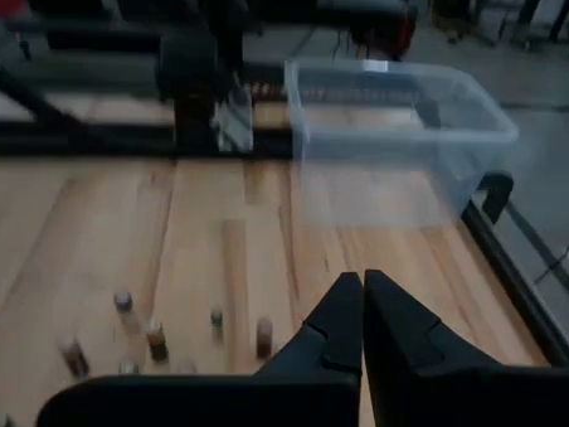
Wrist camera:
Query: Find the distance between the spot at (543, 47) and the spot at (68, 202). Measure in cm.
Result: about 463.0 centimetres
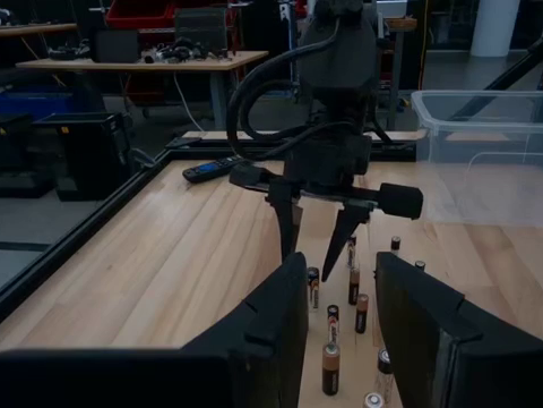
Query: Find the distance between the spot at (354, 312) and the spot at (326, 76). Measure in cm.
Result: about 23.5 centimetres
